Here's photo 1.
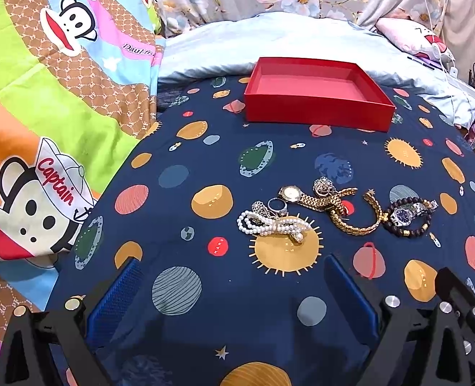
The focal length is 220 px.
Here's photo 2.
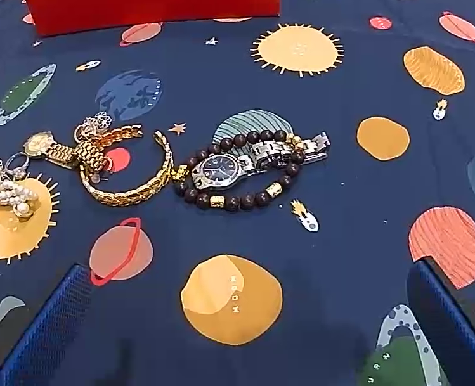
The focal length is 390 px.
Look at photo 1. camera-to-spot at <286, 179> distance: 25.3 cm
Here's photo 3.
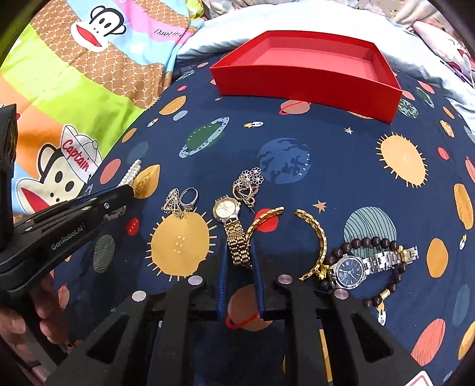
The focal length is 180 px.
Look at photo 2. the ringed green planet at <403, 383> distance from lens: 15.0 cm
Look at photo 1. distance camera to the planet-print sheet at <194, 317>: 15.9 cm
